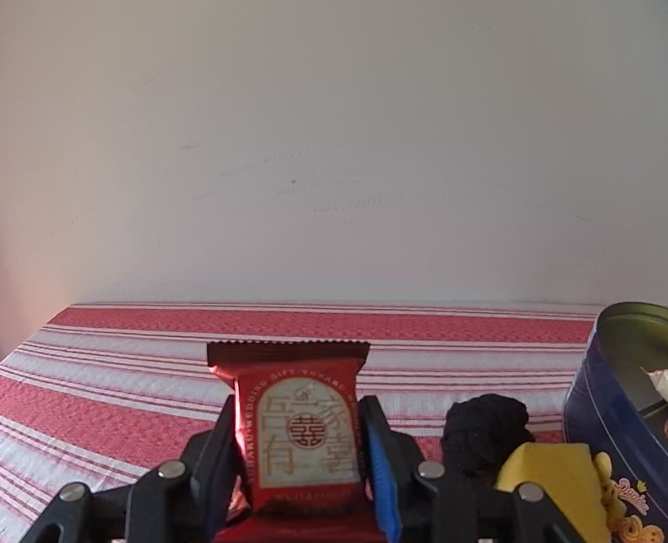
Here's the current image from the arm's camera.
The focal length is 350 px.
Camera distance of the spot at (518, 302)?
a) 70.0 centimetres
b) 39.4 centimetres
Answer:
b) 39.4 centimetres
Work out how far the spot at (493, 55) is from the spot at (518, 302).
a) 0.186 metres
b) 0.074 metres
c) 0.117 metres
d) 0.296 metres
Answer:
d) 0.296 metres
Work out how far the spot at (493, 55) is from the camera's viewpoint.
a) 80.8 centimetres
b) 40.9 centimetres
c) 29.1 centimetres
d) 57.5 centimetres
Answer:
c) 29.1 centimetres
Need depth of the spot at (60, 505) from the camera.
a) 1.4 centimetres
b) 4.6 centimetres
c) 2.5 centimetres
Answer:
b) 4.6 centimetres
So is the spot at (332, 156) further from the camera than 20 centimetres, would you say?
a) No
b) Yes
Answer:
b) Yes
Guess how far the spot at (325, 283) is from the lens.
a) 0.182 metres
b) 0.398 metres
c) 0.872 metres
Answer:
b) 0.398 metres
